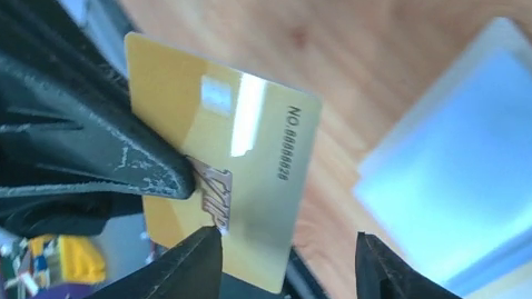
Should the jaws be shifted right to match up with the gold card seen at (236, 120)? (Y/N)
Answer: N
